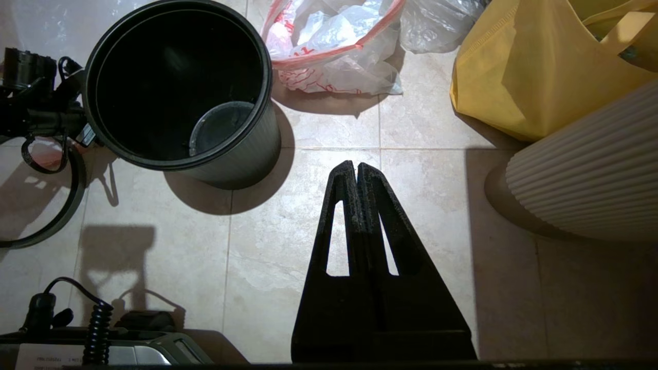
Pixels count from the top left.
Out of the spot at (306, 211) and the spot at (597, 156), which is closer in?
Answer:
the spot at (597, 156)
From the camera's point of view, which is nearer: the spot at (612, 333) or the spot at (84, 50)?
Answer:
the spot at (612, 333)
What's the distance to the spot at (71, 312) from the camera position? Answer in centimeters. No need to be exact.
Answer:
48cm
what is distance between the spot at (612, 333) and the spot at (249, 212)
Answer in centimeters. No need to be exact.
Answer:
75cm
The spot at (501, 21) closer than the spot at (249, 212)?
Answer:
yes
